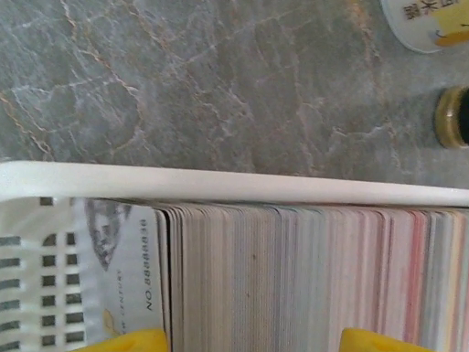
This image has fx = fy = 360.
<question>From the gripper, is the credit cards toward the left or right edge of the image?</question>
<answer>Right</answer>
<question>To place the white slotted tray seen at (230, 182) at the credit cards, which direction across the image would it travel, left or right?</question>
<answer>Right</answer>
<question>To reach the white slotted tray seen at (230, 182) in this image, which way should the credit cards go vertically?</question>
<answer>Up</answer>
